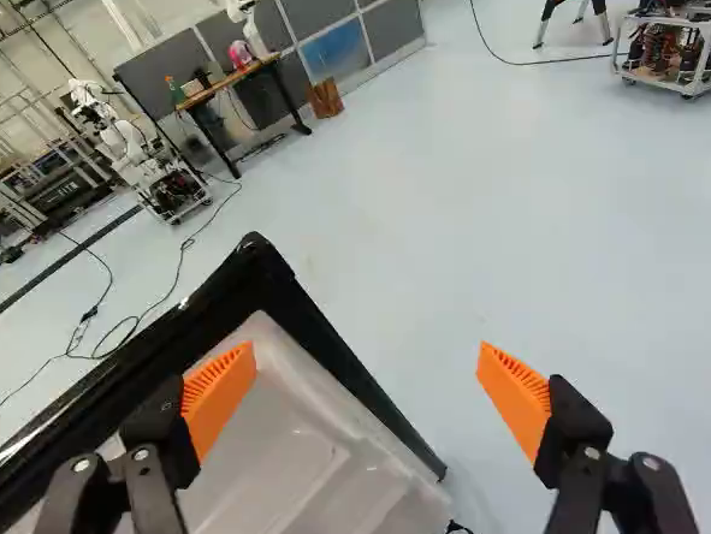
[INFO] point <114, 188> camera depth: 4.74 m
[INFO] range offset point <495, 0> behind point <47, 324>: 2.01 m
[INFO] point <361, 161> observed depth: 2.30 m
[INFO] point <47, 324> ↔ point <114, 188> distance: 3.17 m
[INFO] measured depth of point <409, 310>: 1.13 m
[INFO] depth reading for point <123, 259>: 2.73 m
